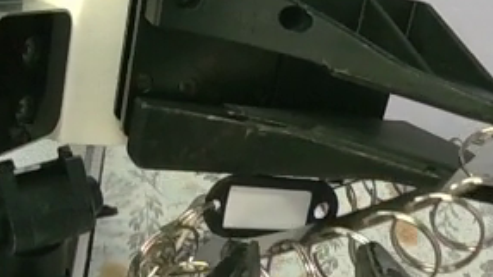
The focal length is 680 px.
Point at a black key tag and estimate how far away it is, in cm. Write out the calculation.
Location: (247, 205)
Opposite edges: (207, 207), (336, 207)
Apparent size = 336 − 207 = 129 px
True size ≈ 4.3 cm
Distance from the camera = focal length × true size / apparent size = 680 × 4.3 / 129 = 22.7 cm
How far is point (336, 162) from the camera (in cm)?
20.9
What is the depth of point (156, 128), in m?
0.208
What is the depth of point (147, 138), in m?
0.209
